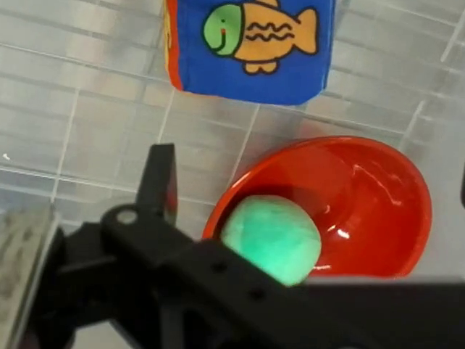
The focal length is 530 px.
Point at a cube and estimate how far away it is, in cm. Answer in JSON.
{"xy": [256, 17], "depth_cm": 25.2}
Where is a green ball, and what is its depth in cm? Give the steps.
Pixel: (273, 239)
Endpoints: (235, 208), (316, 262)
Apparent size = √((316 - 235)² + (262 - 208)²) = 97 px
True size ≈ 7.0 cm
Depth = focal length · true size / apparent size = 530 · 7.0 / 97 = 38.2 cm
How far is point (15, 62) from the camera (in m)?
0.33
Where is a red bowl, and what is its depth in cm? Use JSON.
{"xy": [369, 205], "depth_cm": 41.2}
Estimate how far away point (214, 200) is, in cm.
40.1
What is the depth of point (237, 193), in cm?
39.4
